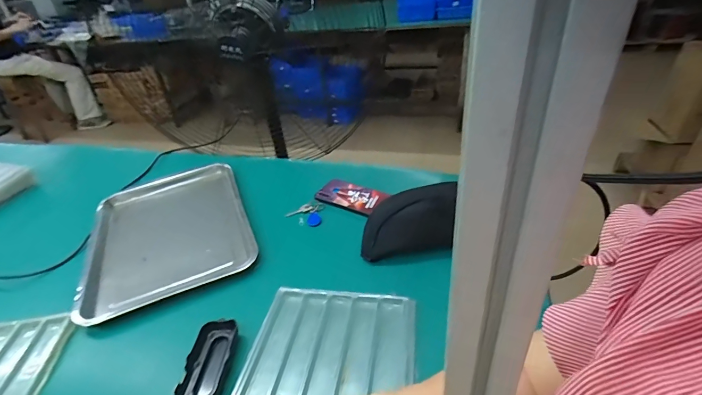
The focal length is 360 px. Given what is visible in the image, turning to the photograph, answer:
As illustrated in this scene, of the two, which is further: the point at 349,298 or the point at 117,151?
the point at 117,151

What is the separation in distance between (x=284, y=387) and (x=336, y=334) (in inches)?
3.74

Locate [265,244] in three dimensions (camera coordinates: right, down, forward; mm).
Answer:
(-157, 85, 655)

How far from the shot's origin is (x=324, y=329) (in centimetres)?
50.8

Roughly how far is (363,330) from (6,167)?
99.2 centimetres

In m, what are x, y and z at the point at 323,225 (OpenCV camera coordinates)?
(-0.052, 0.054, 0.684)

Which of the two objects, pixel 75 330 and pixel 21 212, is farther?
pixel 21 212

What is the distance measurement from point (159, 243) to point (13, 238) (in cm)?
45.6

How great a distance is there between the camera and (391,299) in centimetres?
51.1

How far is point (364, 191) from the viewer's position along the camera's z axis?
72.8 centimetres

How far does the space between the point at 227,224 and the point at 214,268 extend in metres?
0.104

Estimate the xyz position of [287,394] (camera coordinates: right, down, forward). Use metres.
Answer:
(-0.081, 0.253, 0.460)

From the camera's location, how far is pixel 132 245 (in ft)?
2.215

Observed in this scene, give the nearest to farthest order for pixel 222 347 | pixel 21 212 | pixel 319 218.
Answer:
pixel 222 347
pixel 319 218
pixel 21 212

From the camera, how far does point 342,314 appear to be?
51.6cm

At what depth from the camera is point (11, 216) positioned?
0.857m

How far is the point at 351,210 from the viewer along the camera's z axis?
2.275ft

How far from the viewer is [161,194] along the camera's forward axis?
0.817 meters

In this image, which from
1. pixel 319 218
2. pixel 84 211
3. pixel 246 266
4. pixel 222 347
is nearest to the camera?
pixel 222 347

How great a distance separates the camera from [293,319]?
0.524 metres

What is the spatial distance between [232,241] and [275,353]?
9.32 inches

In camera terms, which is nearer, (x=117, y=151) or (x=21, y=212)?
(x=21, y=212)

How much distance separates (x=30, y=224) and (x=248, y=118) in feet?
6.360
